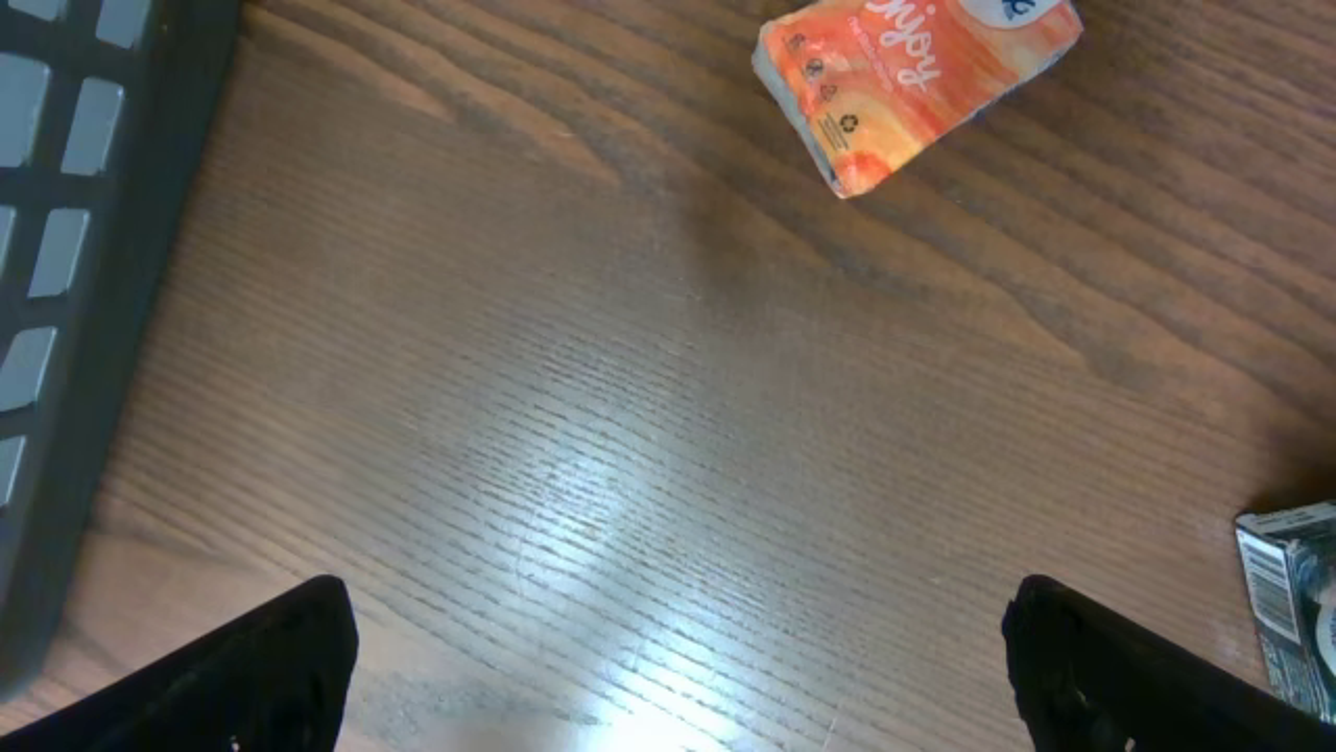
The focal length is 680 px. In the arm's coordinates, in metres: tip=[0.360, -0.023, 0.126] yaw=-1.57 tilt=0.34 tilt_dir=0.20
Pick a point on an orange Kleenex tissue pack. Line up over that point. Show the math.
Orange Kleenex tissue pack: pixel (879, 69)
Going straight down, the gripper lands at: (700, 428)
Offset right in the image ≈ 0.048 m
Offset up in the image ≈ 0.104 m
Image right, in the arm's axes = (cos(yaw), sin(yaw)) = (cos(-1.57), sin(-1.57)) = (0.001, -1.000)
Image up, in the arm's axes = (-sin(yaw), cos(yaw)) = (1.000, 0.001)
Move = offset right × image right + offset up × image up = 0.048 × (0.001, -1.000) + 0.104 × (1.000, 0.001) = (0.104, -0.048) m
Goal = tip + move = (0.360, -0.023) + (0.104, -0.048) = (0.464, -0.071) m
Length of the move = √(0.104² + (-0.048)²) = 0.115 m
Lined up to begin with (within 0.02 m)? 0.115 ≥ 0.02, so no
